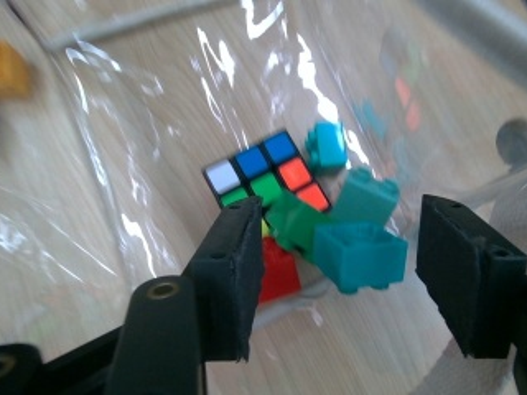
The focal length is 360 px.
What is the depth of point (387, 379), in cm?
24.8
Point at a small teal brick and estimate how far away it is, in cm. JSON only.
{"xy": [330, 147], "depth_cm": 24.0}
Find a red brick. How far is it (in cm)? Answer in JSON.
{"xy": [280, 272], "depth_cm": 17.0}
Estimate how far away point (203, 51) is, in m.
0.276
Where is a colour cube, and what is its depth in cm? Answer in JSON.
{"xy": [262, 173], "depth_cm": 20.5}
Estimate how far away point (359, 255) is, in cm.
15.0
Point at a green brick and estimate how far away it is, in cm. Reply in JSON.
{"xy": [295, 223], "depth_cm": 17.4}
